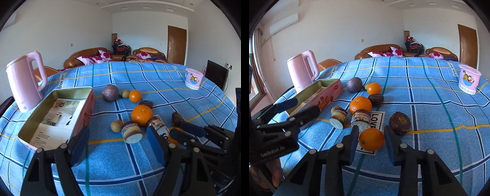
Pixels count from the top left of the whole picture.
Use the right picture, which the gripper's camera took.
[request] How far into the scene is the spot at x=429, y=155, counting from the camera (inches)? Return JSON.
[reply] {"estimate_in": 2.3}
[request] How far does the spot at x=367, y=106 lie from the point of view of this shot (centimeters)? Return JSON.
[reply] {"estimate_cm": 17.8}
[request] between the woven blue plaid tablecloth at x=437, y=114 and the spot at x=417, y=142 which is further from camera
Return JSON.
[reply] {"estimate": "woven blue plaid tablecloth at x=437, y=114"}
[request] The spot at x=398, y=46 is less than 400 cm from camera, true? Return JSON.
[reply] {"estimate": true}
